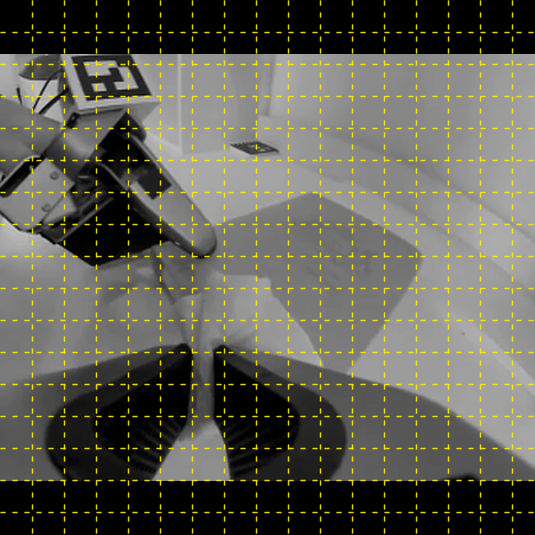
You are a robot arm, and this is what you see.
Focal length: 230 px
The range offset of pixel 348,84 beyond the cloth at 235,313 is 28.6 cm.
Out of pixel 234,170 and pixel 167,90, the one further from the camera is pixel 167,90.
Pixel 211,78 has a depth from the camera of 38.1 cm.
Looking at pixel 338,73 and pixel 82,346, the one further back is pixel 338,73.
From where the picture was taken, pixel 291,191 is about 39.6 cm away.
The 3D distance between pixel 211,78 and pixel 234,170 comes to 21.4 cm.
